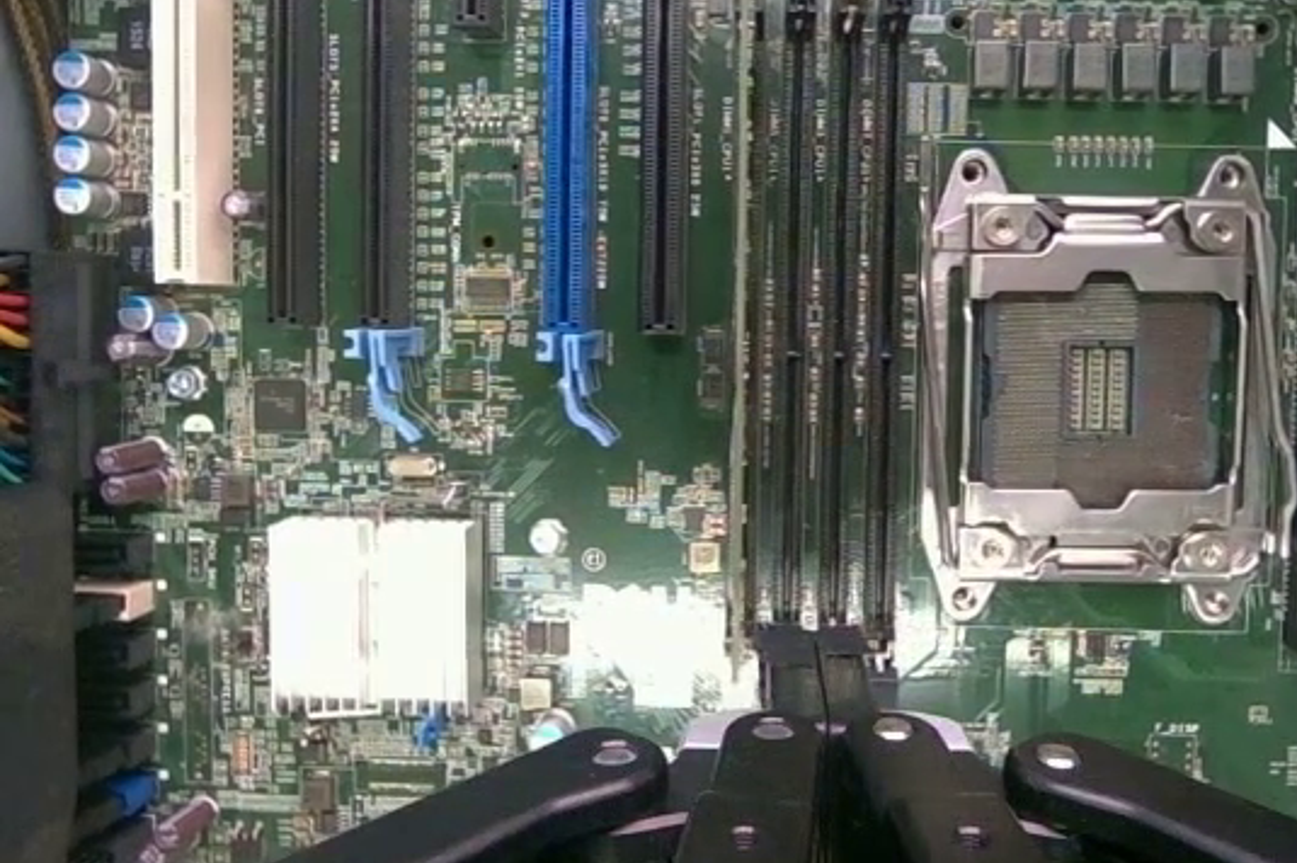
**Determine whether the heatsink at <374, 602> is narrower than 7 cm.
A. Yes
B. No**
A.

